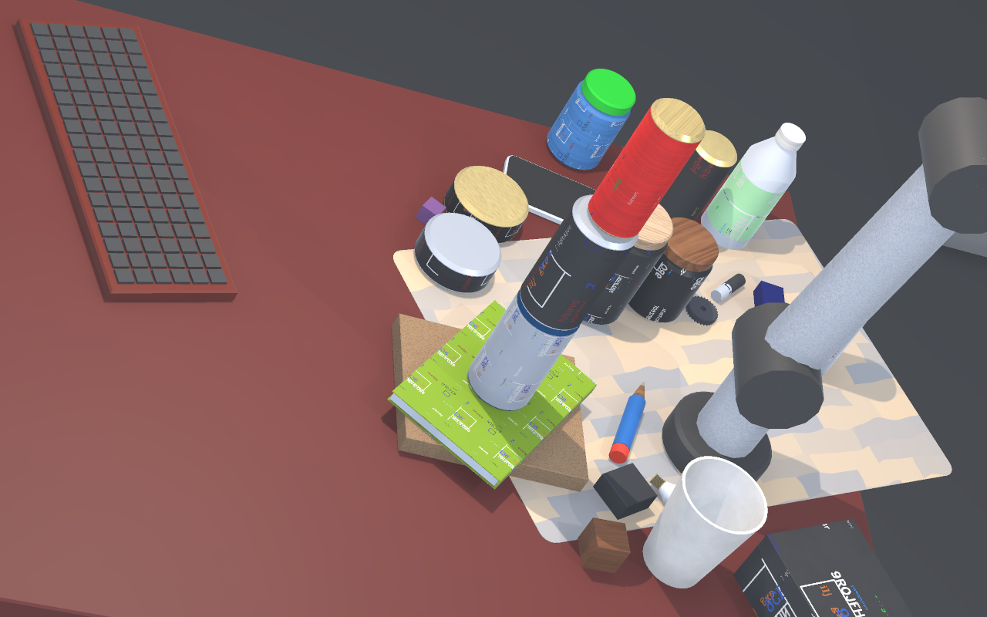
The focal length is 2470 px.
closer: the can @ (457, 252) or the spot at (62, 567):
spot at (62, 567)
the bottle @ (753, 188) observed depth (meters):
2.67
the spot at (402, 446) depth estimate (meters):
2.31
